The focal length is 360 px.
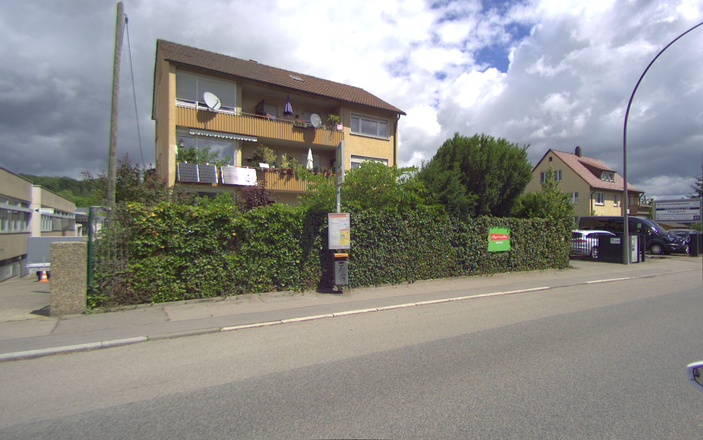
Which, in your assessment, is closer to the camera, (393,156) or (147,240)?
(147,240)

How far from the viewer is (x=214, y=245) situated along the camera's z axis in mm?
7622

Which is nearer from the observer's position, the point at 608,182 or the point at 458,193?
the point at 458,193

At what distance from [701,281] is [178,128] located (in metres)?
21.4

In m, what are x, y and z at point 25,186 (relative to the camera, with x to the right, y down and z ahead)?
(-20.75, -2.17, 22.73)

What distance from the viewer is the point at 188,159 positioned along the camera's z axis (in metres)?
17.8

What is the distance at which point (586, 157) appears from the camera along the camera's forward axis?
4921 centimetres

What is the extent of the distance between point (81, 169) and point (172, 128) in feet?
14.7

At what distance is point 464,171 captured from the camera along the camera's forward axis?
12.0m

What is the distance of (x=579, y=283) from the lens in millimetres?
10728

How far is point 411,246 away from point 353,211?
202cm

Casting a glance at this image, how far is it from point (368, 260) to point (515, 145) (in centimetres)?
789

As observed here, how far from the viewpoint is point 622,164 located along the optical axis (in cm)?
1690

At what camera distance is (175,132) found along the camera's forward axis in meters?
17.8

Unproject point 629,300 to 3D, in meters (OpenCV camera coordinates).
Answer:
(6.03, 1.62, 7.88)

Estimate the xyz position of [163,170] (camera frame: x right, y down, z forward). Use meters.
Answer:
(-9.72, -2.55, 18.37)

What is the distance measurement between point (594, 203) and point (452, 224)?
40.1m

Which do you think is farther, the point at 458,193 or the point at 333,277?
the point at 458,193

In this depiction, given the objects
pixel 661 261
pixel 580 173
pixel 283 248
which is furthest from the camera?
pixel 580 173

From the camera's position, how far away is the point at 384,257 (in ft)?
32.3

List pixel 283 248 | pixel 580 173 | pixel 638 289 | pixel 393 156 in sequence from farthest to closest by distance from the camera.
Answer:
pixel 580 173 > pixel 393 156 > pixel 638 289 > pixel 283 248

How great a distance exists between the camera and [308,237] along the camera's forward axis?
28.6 ft

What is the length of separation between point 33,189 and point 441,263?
98.4 feet
